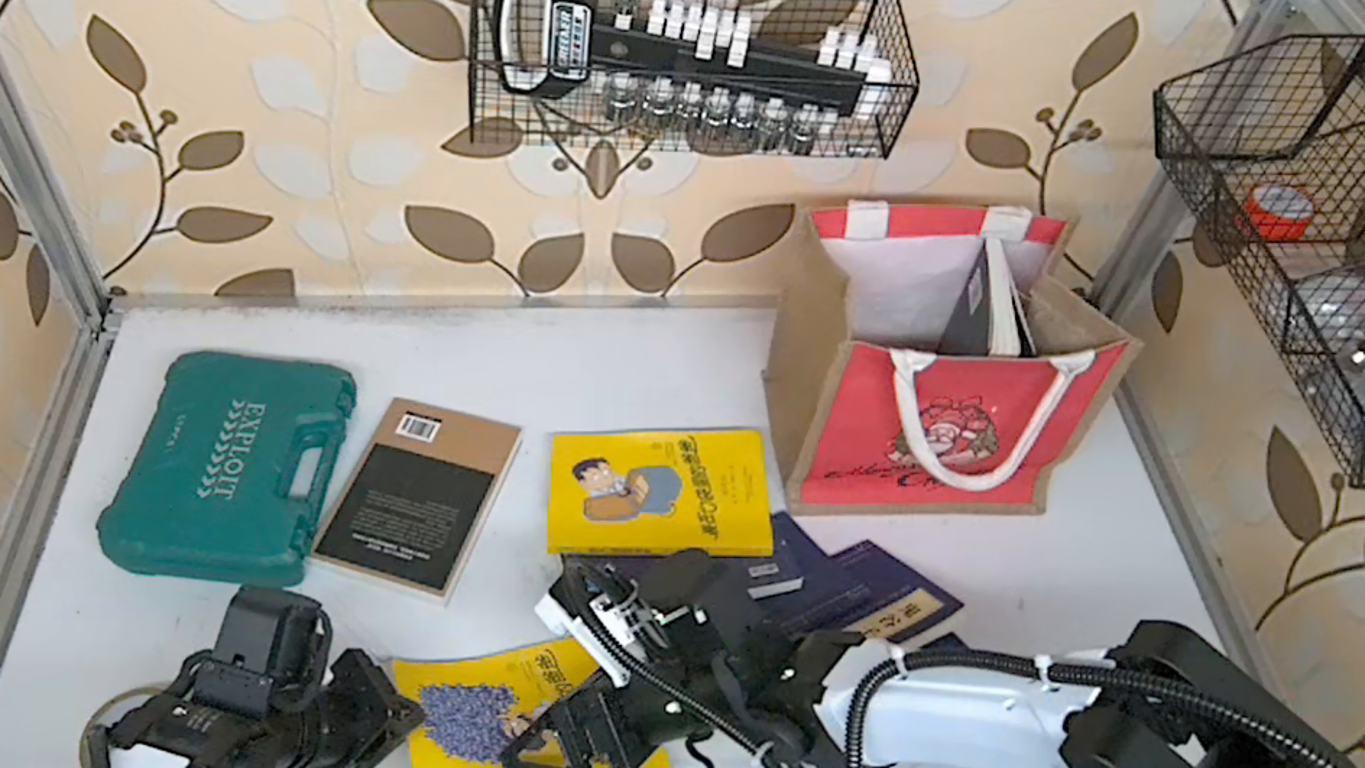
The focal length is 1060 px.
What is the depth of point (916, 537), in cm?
102.1
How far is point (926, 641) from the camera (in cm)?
89.9
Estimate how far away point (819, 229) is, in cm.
96.9
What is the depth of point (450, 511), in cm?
102.5
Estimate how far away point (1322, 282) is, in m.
0.71
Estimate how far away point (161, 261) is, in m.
1.22
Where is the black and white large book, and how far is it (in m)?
(995, 318), 0.922 m
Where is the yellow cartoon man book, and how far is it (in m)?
(610, 492), 1.024 m
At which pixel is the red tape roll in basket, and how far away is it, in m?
(1278, 213), 0.814 m
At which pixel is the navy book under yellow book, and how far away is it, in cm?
(794, 577), 95.1 cm
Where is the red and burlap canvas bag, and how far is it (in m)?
(939, 357), 0.867 m
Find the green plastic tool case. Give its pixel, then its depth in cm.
(229, 478), 100.8 cm
